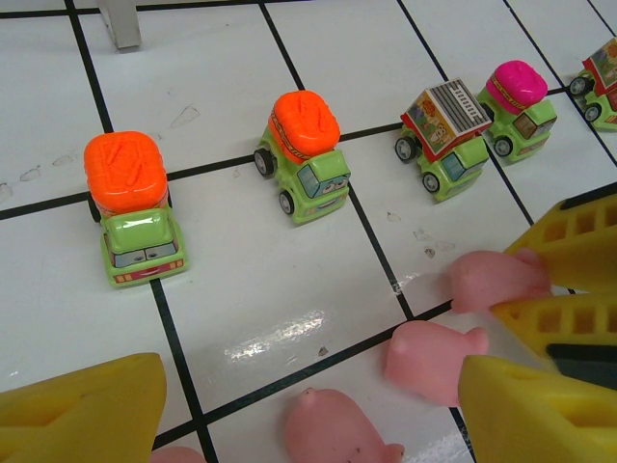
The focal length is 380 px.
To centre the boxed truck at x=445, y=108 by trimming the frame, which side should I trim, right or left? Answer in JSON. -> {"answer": "left"}
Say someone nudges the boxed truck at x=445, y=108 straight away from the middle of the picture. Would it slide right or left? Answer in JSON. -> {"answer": "right"}
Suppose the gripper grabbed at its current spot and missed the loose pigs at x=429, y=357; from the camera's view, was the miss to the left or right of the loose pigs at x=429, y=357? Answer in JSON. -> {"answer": "left"}
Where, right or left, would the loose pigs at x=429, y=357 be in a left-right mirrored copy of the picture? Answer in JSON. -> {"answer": "left"}
